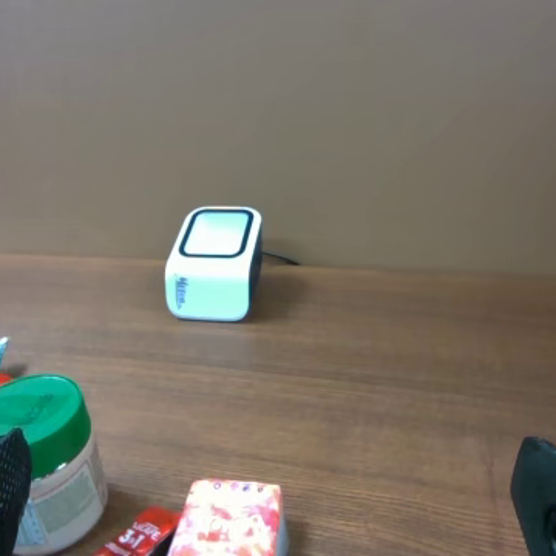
Q1. A bar sliding in from the right side of the image would reach which one last, the green lid or the small red packet located at (x=155, y=525)?
A) the green lid B) the small red packet
A1. A) the green lid

Q2. If this image were a map with north pointing up, which of the small red packet located at (x=155, y=525) or the green lid would lie further north?
A) the small red packet B) the green lid
A2. B) the green lid

Q3. If the arm was aimed at the small red packet located at (x=155, y=525) but stopped at the green lid, on which side of its target did it miss, right or left?
A) right B) left
A3. B) left

